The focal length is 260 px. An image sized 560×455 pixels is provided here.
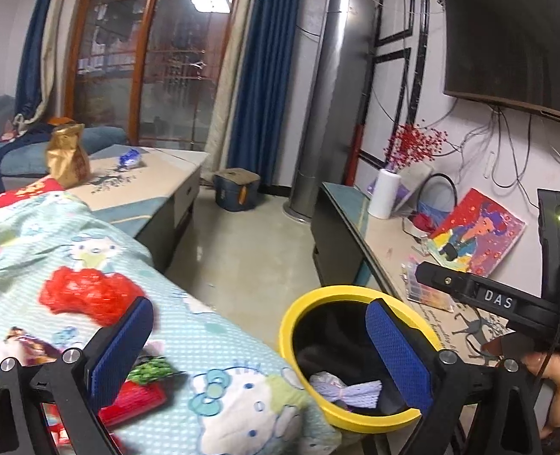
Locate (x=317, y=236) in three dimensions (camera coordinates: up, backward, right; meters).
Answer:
(-0.049, -1.360, 0.194)

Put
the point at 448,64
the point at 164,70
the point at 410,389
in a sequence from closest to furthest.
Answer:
the point at 410,389, the point at 448,64, the point at 164,70

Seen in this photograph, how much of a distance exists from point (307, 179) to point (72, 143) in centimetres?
149.2

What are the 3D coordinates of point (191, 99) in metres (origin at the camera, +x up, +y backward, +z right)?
(1.177, -2.113, -0.795)

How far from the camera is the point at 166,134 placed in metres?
2.228

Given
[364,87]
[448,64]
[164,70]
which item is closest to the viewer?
[448,64]

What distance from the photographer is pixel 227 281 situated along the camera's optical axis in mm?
1196

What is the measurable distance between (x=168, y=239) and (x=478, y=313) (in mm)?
1207

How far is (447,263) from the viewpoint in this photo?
0.737 metres

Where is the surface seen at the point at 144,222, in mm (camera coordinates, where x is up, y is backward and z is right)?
(15, -701, -398)

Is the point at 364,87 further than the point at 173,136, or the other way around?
the point at 173,136

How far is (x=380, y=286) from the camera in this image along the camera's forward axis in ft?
2.270

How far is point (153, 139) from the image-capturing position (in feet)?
7.328

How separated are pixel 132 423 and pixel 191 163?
1.350 meters

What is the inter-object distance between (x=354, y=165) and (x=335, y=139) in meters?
0.271

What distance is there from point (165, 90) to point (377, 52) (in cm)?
186.9

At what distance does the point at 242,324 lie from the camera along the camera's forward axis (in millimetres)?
979

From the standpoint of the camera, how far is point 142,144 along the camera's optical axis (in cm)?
223.2

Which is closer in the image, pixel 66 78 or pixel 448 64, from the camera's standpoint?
pixel 448 64

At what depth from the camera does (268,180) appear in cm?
217.8

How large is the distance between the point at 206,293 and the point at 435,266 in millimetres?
1039

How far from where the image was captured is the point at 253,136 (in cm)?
192.7

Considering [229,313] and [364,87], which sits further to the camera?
[364,87]
